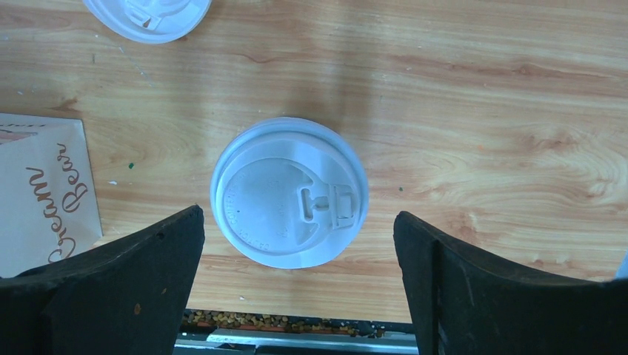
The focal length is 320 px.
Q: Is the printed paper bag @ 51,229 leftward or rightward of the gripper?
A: Confirmed: left.
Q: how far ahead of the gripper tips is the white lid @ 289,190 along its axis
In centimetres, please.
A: Something like 2.0 centimetres.
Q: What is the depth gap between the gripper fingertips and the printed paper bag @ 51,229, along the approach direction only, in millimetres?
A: The printed paper bag @ 51,229: 35 millimetres.
